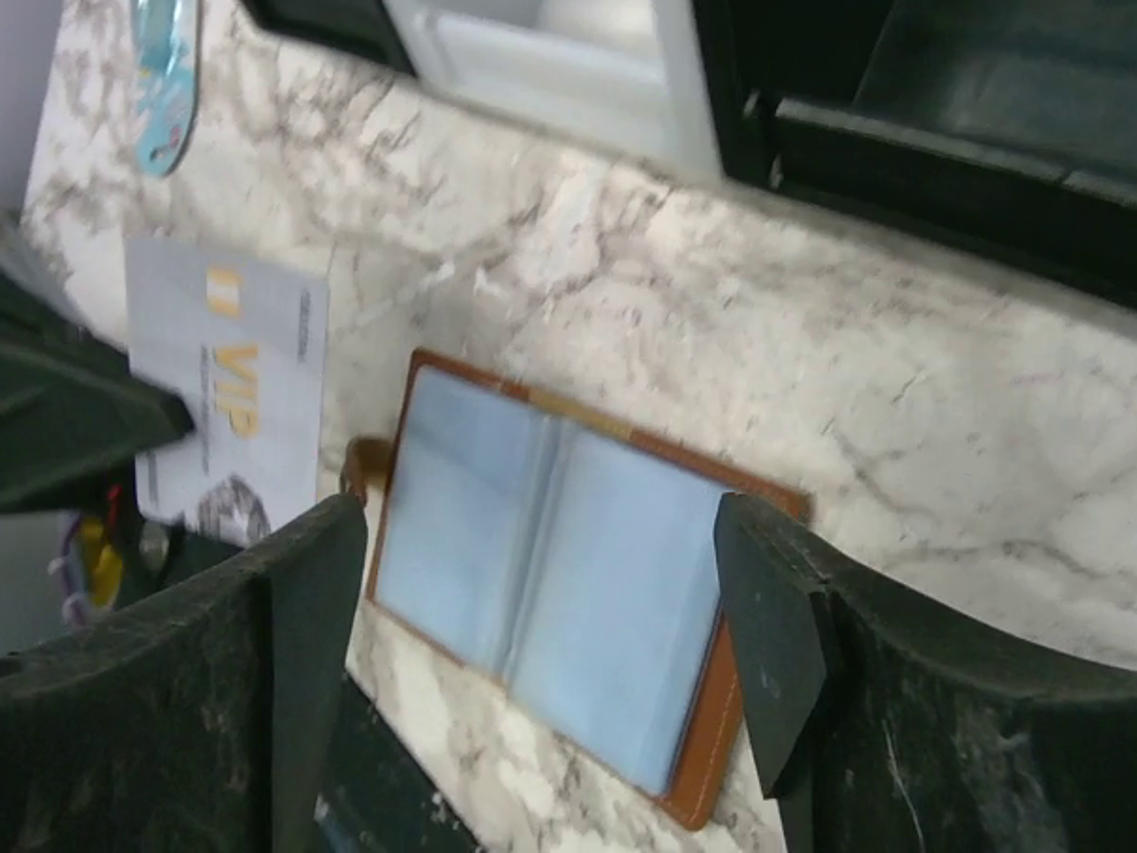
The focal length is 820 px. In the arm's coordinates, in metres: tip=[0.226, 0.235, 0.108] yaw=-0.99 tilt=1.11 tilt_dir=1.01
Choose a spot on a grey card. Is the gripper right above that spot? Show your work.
Grey card: at (226, 309)
Where the gripper would land: (774, 492)
Gap right in the picture ~ -0.092 m
Gap up in the picture ~ 0.046 m
Picture right, in the arm's axes = (cos(yaw), sin(yaw)) = (cos(-0.99), sin(-0.99)) = (0.549, -0.836)
Picture up, in the arm's axes = (-sin(yaw), cos(yaw)) = (0.836, 0.549)
Move = gap right * picture right + gap up * picture up = -0.092 * (0.549, -0.836) + 0.046 * (0.836, 0.549) = (-0.012, 0.102) m
Goal = tip + move = (0.226, 0.235) + (-0.012, 0.102) = (0.214, 0.337) m
Length of the move = sqrt((-0.012)**2 + 0.102**2) = 0.103 m
Lined up (within 0.02 m)? 0.103 >= 0.02, so no
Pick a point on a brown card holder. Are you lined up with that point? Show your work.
Brown card holder: at (686, 801)
Where the gripper would land: (774, 492)
Gap right in the picture ~ -0.027 m
Gap up in the picture ~ -0.089 m
Picture right, in the arm's axes = (cos(yaw), sin(yaw)) = (cos(-0.99), sin(-0.99)) = (0.549, -0.836)
Picture up, in the arm's axes = (-sin(yaw), cos(yaw)) = (0.836, 0.549)
Move = gap right * picture right + gap up * picture up = -0.027 * (0.549, -0.836) + (-0.089) * (0.836, 0.549) = (-0.089, -0.026) m
Goal = tip + move = (0.226, 0.235) + (-0.089, -0.026) = (0.137, 0.209) m
Length of the move = sqrt((-0.089)**2 + (-0.026)**2) = 0.093 m
Lined up (within 0.02 m)? 0.093 >= 0.02, so no
